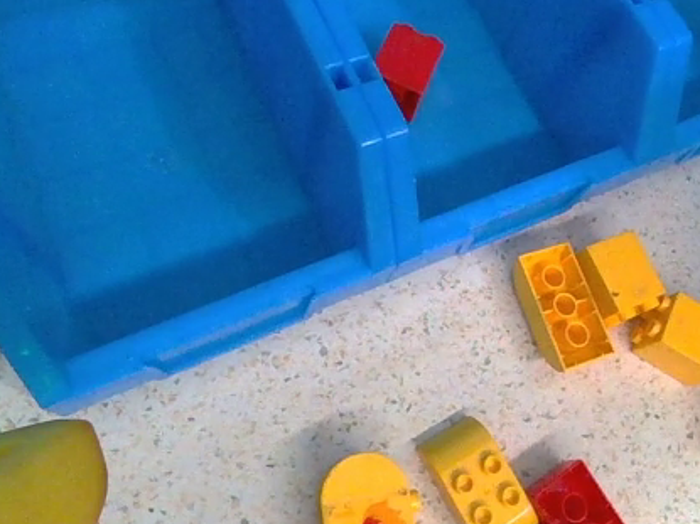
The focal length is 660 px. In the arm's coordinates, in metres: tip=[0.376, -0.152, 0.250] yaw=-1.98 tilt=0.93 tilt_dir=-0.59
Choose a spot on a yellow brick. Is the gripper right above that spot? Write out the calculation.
Yellow brick: pixel (478, 484)
Spot straight below the gripper: (314, 500)
Offset right in the picture ≈ 0.075 m
Offset up in the picture ≈ 0.008 m
Picture right, in the arm's axes = (cos(yaw), sin(yaw)) = (cos(-1.98), sin(-1.98)) = (-0.398, -0.917)
Picture up, in the arm's axes = (-sin(yaw), cos(yaw)) = (0.917, -0.398)
Move = offset right · picture right + offset up · picture up = 0.075 · (-0.398, -0.917) + 0.008 · (0.917, -0.398) = (-0.023, -0.072) m
New position = tip + move = (0.376, -0.152) + (-0.023, -0.072) = (0.353, -0.224) m
Distance to move = √((-0.023)² + (-0.072)²) = 0.076 m
Lined up (within 0.02 m)? 0.076 ≥ 0.02, so no
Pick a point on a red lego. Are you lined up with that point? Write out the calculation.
Red lego: pixel (576, 513)
Spot straight below the gripper: (314, 500)
Offset right in the picture ≈ 0.123 m
Offset up in the picture ≈ -0.004 m
Picture right, in the arm's axes = (cos(yaw), sin(yaw)) = (cos(-1.98), sin(-1.98)) = (-0.398, -0.917)
Picture up, in the arm's axes = (-sin(yaw), cos(yaw)) = (0.917, -0.398)
Move = offset right · picture right + offset up · picture up = 0.123 · (-0.398, -0.917) + (-0.004) · (0.917, -0.398) = (-0.053, -0.111) m
New position = tip + move = (0.376, -0.152) + (-0.053, -0.111) = (0.323, -0.263) m
Distance to move = √((-0.053)² + (-0.111)²) = 0.123 m
Lined up (within 0.02 m)? 0.123 ≥ 0.02, so no
